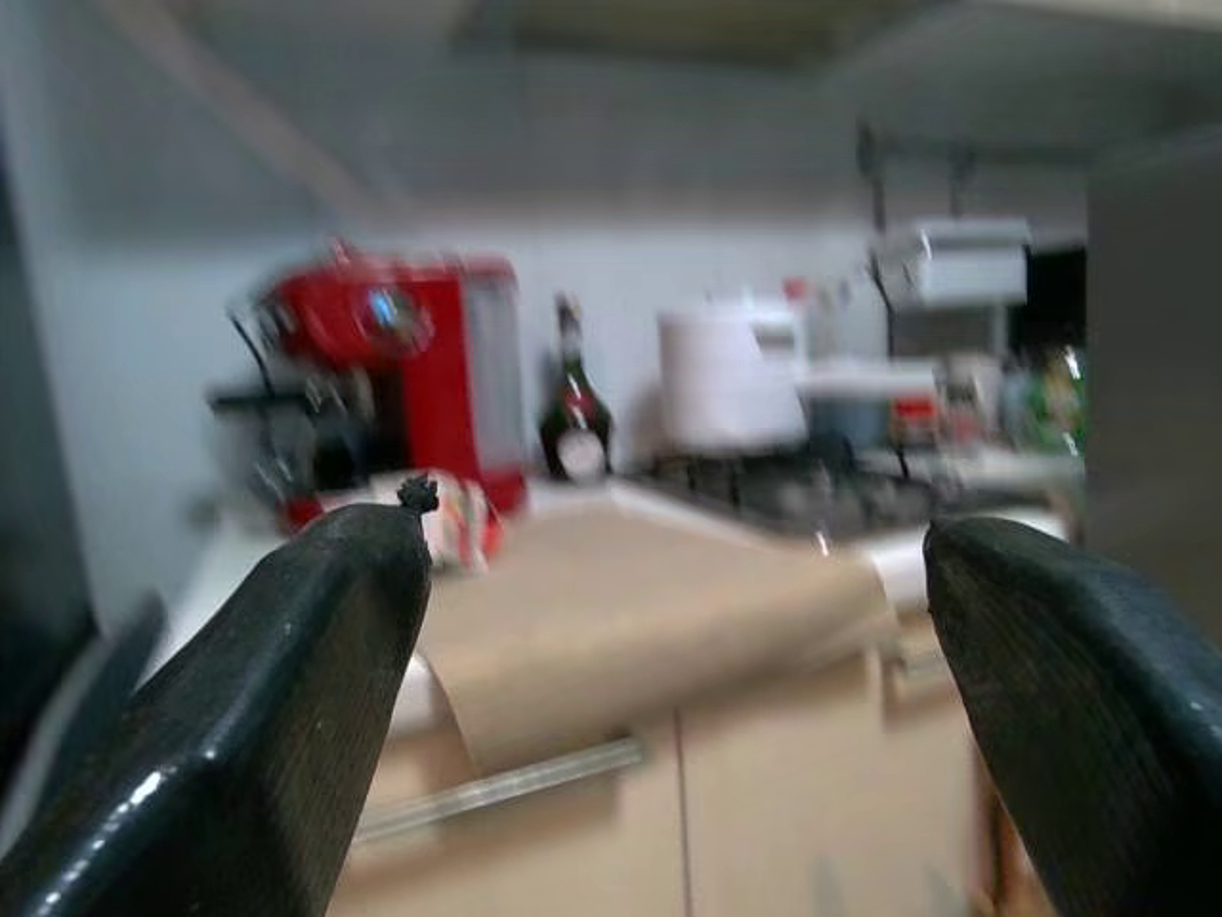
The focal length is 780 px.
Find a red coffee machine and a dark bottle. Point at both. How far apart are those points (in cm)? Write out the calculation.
Red coffee machine: pixel (413, 339), depth ≈ 79.4 cm
Dark bottle: pixel (575, 428), depth ≈ 98.1 cm
Gap in the image plane ≈ 17.7 cm
Depth gap = 98.1 − 79.4 = 18.7 cm
Straight-line distance = √(gap in the image plane² + depth gap²) = √(17.7² + 18.7²) = 25.7 cm
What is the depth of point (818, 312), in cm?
108.7
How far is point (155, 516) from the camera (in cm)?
91.5
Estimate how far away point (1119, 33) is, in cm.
106.8
